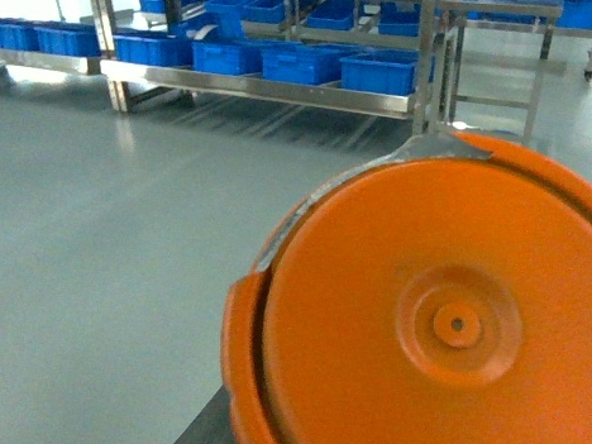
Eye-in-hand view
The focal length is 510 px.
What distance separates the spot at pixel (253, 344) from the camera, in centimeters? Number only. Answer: 7.7
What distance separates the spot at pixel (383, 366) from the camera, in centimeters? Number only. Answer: 7.5
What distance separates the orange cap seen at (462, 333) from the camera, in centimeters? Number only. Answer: 7.3
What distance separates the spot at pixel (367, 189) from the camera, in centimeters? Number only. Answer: 7.8
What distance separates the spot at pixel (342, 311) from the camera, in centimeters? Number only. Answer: 7.8
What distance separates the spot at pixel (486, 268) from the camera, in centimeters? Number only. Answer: 7.5
